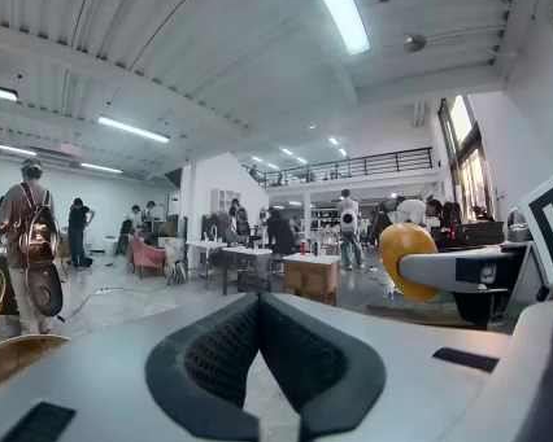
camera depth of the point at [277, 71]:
1.9 m.
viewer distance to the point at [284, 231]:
3.5 m.
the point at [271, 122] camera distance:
3.0 m.
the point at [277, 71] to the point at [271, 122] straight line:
1.2 m.
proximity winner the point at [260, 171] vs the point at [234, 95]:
The point at [234, 95].
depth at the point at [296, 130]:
2.9 m.
